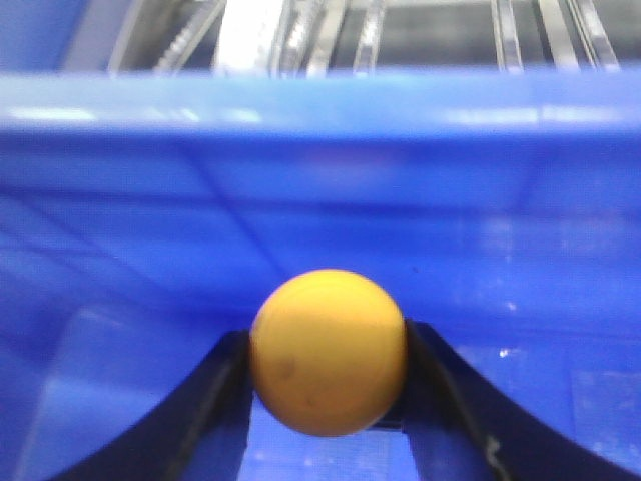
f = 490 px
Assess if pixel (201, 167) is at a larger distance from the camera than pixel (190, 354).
No
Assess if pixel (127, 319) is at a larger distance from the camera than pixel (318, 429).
Yes
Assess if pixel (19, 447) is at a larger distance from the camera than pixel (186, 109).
Yes
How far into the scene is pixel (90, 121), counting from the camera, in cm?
8.8 cm
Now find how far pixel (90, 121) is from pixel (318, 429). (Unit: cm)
7.0 cm
